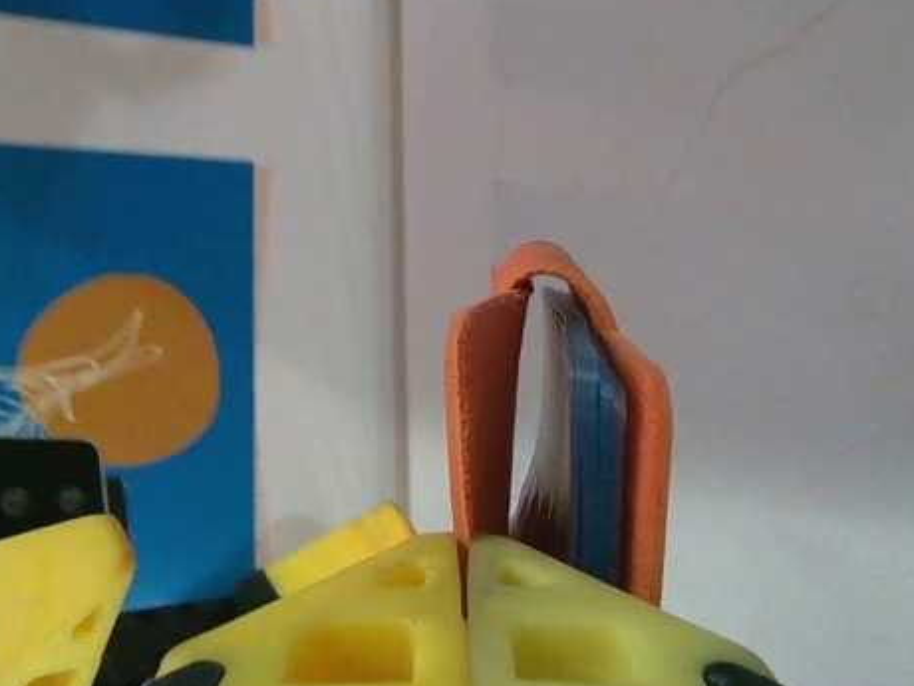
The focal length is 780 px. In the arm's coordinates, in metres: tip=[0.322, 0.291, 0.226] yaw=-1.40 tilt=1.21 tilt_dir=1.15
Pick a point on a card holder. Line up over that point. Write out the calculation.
Card holder: at (485, 335)
Going straight down, the gripper lands at: (559, 564)
Error right in the picture ~ 0.000 m
Error up in the picture ~ 0.029 m
Picture right, in the arm's axes = (cos(yaw), sin(yaw)) = (cos(-1.40), sin(-1.40)) = (0.170, -0.985)
Picture up, in the arm's axes = (-sin(yaw), cos(yaw)) = (0.985, 0.170)
Move = error right * picture right + error up * picture up = 0.000 * (0.170, -0.985) + 0.029 * (0.985, 0.170) = (0.029, 0.005) m
New position = tip + move = (0.322, 0.291) + (0.029, 0.005) = (0.351, 0.296) m
Distance to move = sqrt(0.029**2 + 0.005**2) = 0.029 m
Lined up before the move (within 0.02 m)? 0.029 >= 0.02, so no
